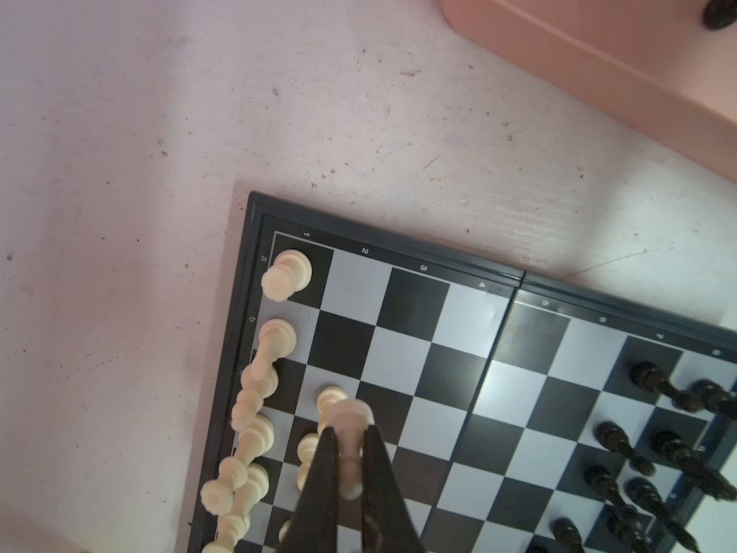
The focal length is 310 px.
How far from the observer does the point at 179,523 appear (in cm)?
19.5

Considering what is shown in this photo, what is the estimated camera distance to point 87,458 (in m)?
0.183

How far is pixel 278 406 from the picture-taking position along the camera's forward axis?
0.154 metres

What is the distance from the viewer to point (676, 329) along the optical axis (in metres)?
0.148

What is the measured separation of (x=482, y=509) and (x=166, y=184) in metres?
0.228

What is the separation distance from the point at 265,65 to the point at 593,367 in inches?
7.91

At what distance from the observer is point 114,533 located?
0.642 feet

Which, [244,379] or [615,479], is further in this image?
[615,479]

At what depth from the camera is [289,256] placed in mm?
130

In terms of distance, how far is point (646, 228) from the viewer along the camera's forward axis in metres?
0.160

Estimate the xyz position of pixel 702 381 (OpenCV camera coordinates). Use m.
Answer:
(0.153, 0.045, 0.156)

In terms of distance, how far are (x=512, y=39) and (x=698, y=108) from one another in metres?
0.064

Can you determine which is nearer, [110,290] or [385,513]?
[385,513]

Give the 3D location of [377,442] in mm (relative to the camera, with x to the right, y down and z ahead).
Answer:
(2, 42, 85)

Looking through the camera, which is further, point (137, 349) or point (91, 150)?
point (137, 349)

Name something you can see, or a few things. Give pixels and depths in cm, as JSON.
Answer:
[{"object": "cream pawn", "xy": [349, 414], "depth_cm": 9.7}]

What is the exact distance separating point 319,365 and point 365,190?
83 mm

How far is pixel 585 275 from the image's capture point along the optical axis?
0.165 meters
